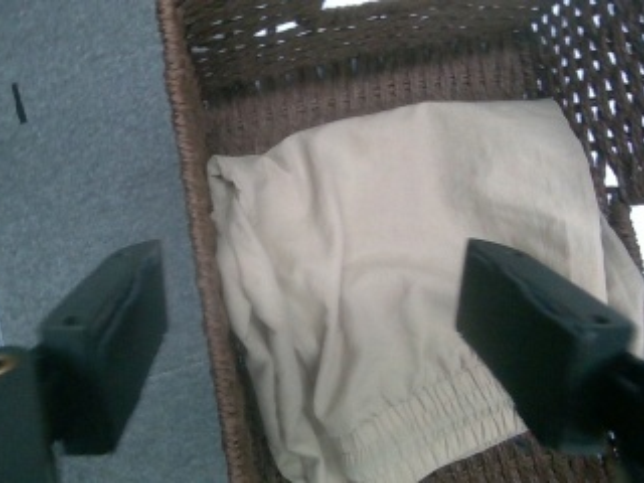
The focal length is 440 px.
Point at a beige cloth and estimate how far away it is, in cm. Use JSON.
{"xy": [351, 212], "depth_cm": 30.1}
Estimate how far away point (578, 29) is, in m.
0.275
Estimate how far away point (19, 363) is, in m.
0.064
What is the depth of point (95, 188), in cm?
102.4
